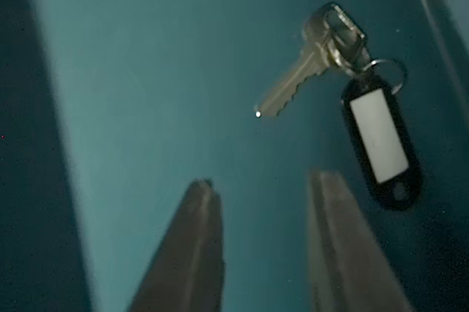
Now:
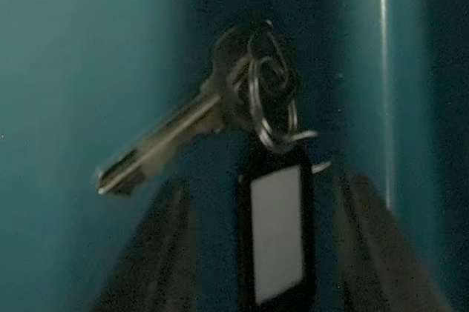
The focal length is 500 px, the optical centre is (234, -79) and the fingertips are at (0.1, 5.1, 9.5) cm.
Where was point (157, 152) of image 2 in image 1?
[284, 90]
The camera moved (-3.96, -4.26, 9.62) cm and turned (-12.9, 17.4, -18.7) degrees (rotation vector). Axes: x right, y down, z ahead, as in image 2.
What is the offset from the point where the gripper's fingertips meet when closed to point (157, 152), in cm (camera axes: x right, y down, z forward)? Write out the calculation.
In image 1: (284, 90)
Lens distortion: small
Corrected for the turn = (284, 90) rotated by (12.9, -17.4, 18.7) degrees = (96, -42)
Parallax in y = -42 - 152 = -194 px
Pixels from centre = -42 - (-79) = 37 px
Depth = (focal length * move down - pixels from centre * move ahead) / parallax = (500 * (-4.26) - 37 * 9.62) / (-194) = (-2130 - 355.94) / (-194) = -2485.94 / (-194) = 12.8 cm
Right of the camera ~ -2.0 cm
Down from the camera ~ 5.5 cm
From the fingertips = (right, down, depth) - fingertips = (-2.0, 5.5, 12.8) - (0.1, 5.1, 9.5) = (-2.1, 0.4, 3.3) cm
Would closing now pinch that exact spot? no
